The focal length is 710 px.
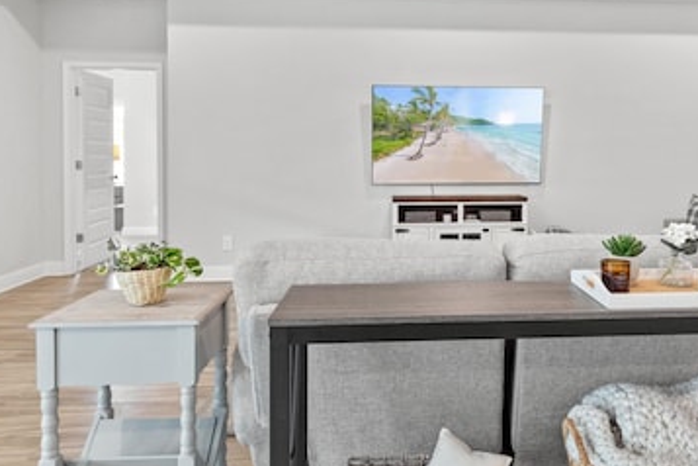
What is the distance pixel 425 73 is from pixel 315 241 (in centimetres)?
452

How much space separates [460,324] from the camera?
145 cm

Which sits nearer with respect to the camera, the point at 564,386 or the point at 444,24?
the point at 564,386

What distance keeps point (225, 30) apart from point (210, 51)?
0.23 meters

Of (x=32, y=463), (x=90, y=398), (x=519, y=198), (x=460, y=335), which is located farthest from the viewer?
(x=519, y=198)

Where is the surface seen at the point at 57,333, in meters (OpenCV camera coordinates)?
(-0.71, 0.25, 1.88)

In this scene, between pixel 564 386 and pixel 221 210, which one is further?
pixel 221 210

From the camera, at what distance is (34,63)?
21.5ft

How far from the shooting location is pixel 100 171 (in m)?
7.23

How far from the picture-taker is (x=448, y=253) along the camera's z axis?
6.15ft

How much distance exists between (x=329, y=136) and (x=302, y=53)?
0.74m

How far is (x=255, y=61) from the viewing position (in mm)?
6178

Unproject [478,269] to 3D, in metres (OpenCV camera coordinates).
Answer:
(0.34, 0.09, 1.84)

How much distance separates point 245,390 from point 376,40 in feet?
14.9

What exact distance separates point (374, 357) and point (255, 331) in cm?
30

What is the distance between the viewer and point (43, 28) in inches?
262

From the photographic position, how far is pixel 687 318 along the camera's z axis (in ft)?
4.72

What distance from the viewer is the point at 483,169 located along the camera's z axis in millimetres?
6164

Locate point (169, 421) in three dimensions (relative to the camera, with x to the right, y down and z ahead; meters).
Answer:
(-0.55, 0.58, 2.32)

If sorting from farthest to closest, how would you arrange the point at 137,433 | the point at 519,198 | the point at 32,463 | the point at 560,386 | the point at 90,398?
1. the point at 519,198
2. the point at 90,398
3. the point at 32,463
4. the point at 137,433
5. the point at 560,386

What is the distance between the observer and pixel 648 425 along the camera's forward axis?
4.85 ft

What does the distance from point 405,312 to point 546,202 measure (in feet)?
16.7

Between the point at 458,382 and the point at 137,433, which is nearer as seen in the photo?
the point at 458,382
